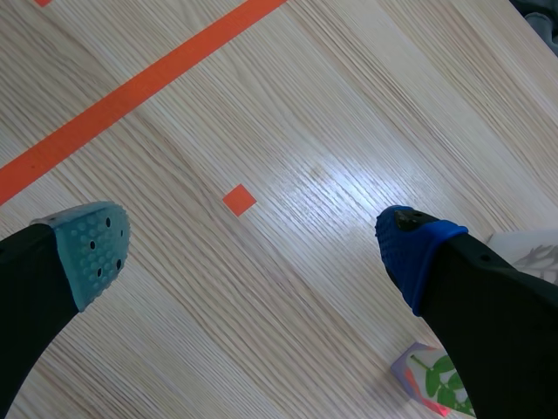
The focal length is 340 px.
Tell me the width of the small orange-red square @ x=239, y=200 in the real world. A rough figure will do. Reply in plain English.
roughly 19 millimetres
